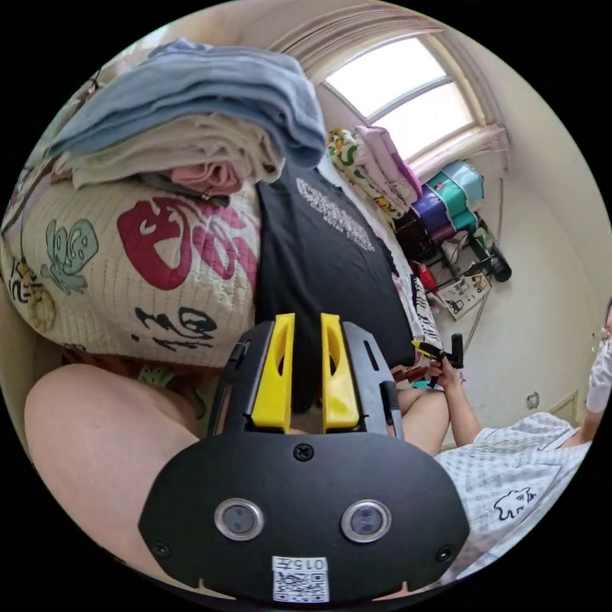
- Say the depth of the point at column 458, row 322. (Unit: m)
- The point at column 458, row 322 sits about 1.807 m away.
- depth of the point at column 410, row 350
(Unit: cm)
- The camera is 50.7 cm from the point at column 410, row 350.
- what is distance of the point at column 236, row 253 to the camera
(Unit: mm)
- Roughly 195 mm from the viewpoint.
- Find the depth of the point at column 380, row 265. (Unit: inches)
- It's about 23.3 in away.
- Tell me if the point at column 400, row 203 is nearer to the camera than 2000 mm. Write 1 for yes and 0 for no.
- 1
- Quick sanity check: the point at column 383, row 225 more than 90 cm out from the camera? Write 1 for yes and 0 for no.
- 1
